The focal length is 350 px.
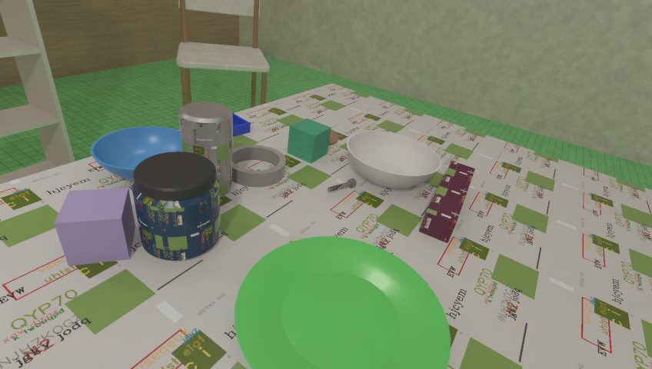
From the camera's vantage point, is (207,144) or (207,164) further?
(207,144)

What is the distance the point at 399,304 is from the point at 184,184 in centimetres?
25.7

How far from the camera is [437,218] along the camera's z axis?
1.574 feet

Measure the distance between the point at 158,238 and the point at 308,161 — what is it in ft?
1.021

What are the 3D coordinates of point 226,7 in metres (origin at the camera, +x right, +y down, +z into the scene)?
(-0.538, -0.957, 1.908)

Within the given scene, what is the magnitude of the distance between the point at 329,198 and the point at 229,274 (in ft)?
0.669

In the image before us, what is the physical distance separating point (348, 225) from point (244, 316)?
0.206m

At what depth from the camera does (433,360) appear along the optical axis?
1.047 feet

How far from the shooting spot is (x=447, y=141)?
803 mm

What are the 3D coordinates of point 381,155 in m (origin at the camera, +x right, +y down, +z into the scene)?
(0.105, -0.054, 0.666)

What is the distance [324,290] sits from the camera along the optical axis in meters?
0.384

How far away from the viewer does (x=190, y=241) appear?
380mm

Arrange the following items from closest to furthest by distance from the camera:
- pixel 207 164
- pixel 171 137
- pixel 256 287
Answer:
1. pixel 256 287
2. pixel 207 164
3. pixel 171 137

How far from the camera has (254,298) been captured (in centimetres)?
35.0

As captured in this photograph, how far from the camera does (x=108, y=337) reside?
0.310m

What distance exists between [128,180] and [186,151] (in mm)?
122

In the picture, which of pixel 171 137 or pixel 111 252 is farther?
pixel 171 137

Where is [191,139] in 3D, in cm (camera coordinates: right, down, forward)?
(-16.9, -5.6, 44.3)

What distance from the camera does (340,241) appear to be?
43.6 centimetres

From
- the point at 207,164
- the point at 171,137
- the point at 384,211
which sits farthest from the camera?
the point at 171,137

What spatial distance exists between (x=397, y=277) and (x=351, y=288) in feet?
0.184

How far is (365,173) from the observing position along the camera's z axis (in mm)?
563

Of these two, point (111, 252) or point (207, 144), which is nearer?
point (111, 252)
